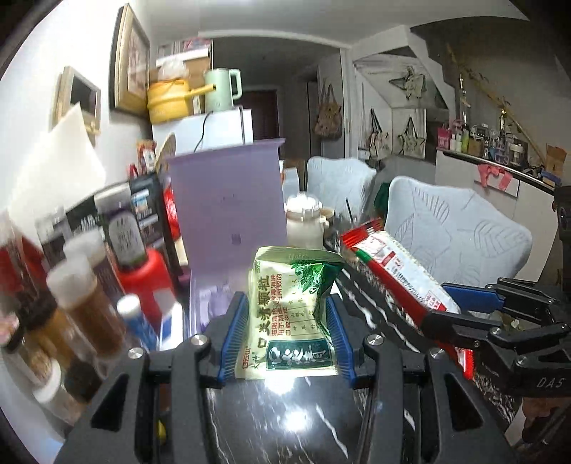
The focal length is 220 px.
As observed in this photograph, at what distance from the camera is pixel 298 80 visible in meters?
2.726

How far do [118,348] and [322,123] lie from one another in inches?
100.04

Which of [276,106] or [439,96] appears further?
[276,106]

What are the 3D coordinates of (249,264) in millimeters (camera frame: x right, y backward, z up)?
(-75, -475, -50)

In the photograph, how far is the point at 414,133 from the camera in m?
2.054

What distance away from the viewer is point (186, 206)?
39.8 centimetres

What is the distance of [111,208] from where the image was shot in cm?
21.8

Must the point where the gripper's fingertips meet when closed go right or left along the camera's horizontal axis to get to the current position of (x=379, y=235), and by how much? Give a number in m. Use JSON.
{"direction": "right", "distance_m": 0.077}

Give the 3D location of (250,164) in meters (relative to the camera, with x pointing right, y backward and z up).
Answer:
(-0.068, -0.414, 0.154)

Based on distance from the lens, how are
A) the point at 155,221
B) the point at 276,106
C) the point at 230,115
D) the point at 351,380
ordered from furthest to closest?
the point at 276,106
the point at 230,115
the point at 155,221
the point at 351,380

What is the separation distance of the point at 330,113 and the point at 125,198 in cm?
236.7

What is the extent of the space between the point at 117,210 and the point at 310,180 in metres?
0.902

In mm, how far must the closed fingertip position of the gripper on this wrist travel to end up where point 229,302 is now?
283

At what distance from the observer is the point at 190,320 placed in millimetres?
310

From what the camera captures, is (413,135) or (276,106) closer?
(413,135)

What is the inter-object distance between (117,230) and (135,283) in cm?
8.1

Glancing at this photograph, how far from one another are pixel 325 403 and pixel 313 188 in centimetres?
90.9

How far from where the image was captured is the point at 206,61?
2.853ft

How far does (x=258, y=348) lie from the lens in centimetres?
9.9

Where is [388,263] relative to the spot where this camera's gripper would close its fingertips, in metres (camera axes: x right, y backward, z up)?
(0.075, -0.013, 0.019)

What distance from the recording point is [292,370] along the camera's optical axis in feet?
0.292

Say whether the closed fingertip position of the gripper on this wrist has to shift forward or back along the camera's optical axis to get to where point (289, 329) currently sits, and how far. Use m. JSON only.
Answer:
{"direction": "back", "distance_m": 0.028}

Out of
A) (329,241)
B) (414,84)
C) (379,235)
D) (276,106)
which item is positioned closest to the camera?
(379,235)

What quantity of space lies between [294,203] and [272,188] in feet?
0.224

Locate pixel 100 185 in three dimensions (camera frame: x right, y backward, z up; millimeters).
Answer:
(-483, -409, 146)

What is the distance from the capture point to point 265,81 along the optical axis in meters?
3.005

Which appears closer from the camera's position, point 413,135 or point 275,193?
point 275,193
